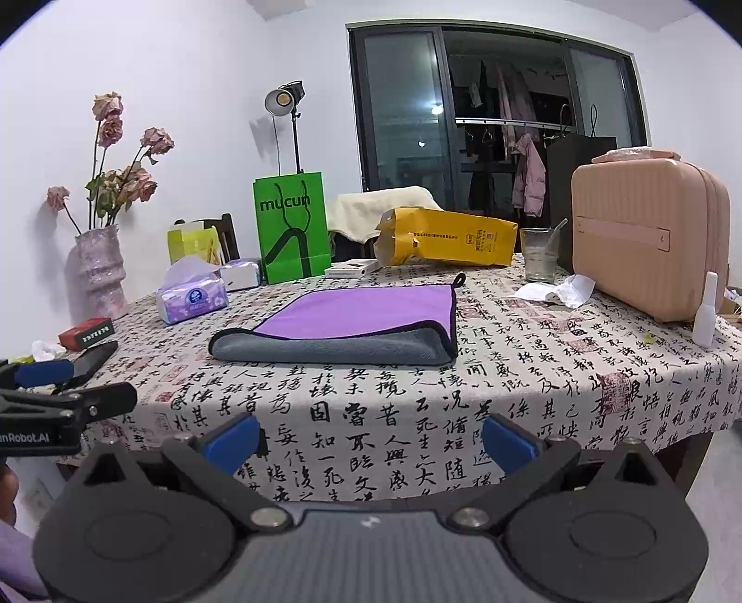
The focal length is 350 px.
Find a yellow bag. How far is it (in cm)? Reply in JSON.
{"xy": [423, 233], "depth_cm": 70.2}
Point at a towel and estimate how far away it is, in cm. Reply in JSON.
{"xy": [354, 214], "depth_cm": 161.3}
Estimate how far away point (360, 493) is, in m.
0.317
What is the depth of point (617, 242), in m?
0.430
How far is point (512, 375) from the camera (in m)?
0.308
